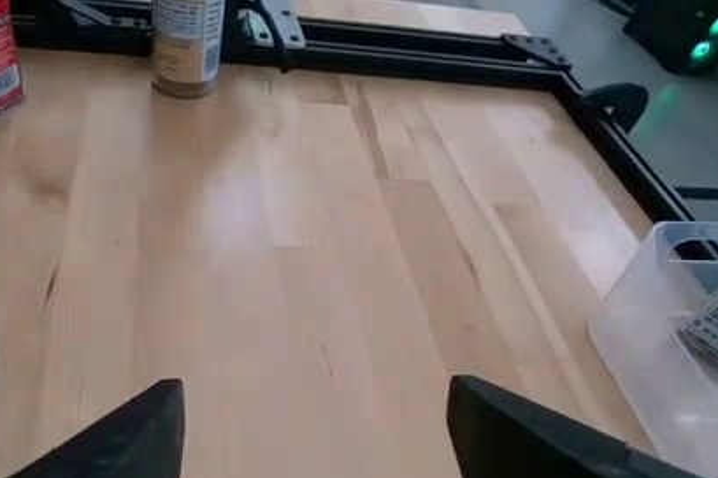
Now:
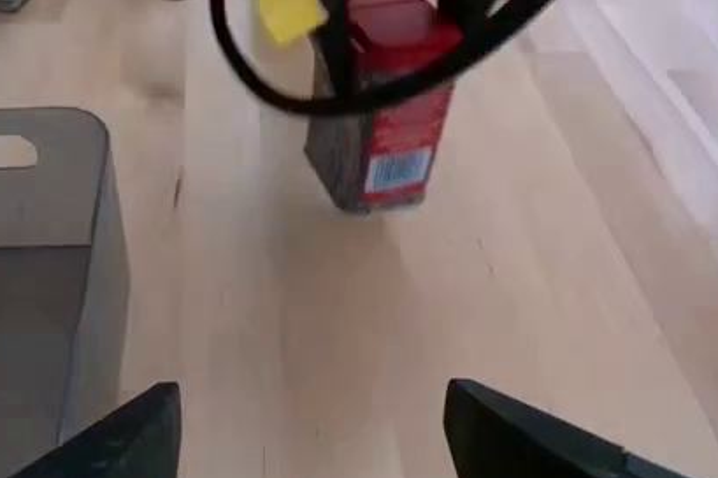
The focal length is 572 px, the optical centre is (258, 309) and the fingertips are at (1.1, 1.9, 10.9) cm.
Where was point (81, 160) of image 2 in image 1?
out of view
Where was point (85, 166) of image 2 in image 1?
out of view
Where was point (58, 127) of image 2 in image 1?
out of view
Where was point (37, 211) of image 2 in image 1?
out of view
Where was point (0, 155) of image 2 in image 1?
out of view
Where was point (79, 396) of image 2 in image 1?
out of view
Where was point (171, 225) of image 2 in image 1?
[41, 317]
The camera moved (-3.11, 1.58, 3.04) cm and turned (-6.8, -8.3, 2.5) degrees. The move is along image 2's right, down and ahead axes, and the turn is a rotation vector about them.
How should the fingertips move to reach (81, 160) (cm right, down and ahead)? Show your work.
Same point in image 1: out of view, so can't triangulate
Depth by eye ~ 25.8 cm
Right of the camera = (x - centre x) * depth / focal length = (81 - 258) * 25.8 / 572 = -8.0 cm
Down from the camera = (y - centre y) * depth / focal length = (160 - 309) * 25.8 / 572 = -6.7 cm
From the fingertips = (right, down, depth) - fingertips = (-8.0, -6.7, 25.8) - (1.1, 1.9, 10.9) = (-9.1, -8.6, 14.9) cm
Between the fingers? no
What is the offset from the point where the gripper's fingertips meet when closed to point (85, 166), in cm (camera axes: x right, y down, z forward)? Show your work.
Same point in image 1: out of view, so can't triangulate
Depth by eye ~ 26.1 cm
Right of the camera = (x - centre x) * depth / focal length = (85 - 258) * 26.1 / 572 = -7.9 cm
Down from the camera = (y - centre y) * depth / focal length = (166 - 309) * 26.1 / 572 = -6.5 cm
From the fingertips = (right, down, depth) - fingertips = (-7.9, -6.5, 26.1) - (1.1, 1.9, 10.9) = (-9.0, -8.4, 15.2) cm
Between the fingers? no
